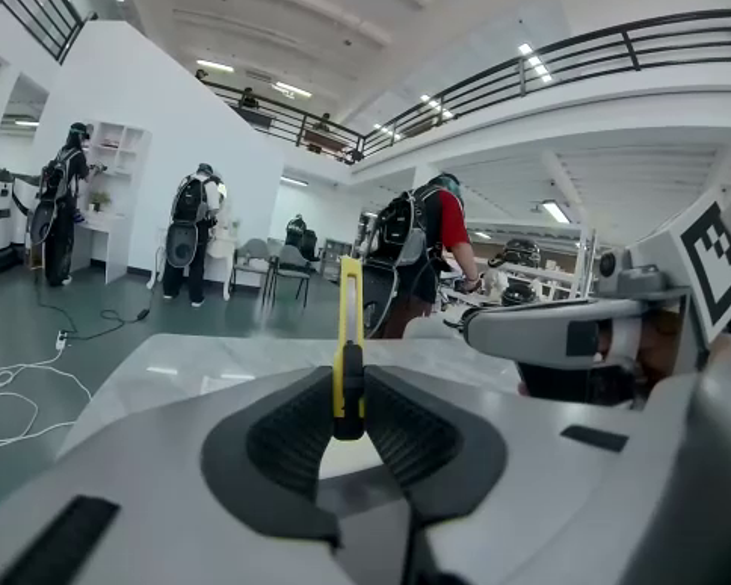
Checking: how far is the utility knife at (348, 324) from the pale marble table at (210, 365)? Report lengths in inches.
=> 15.5 inches.
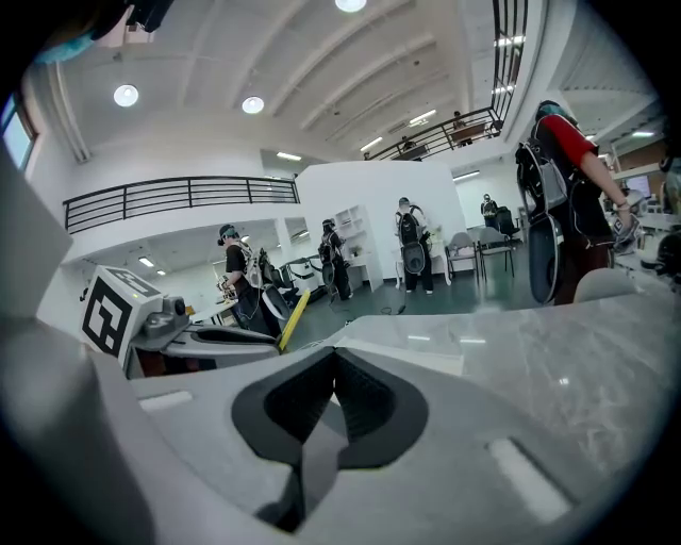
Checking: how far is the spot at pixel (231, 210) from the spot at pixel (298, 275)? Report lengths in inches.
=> 88.4 inches.
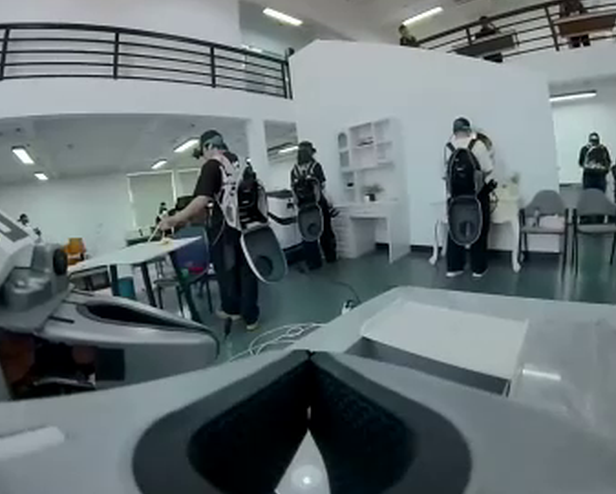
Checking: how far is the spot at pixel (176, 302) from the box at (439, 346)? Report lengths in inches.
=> 113.2 inches.
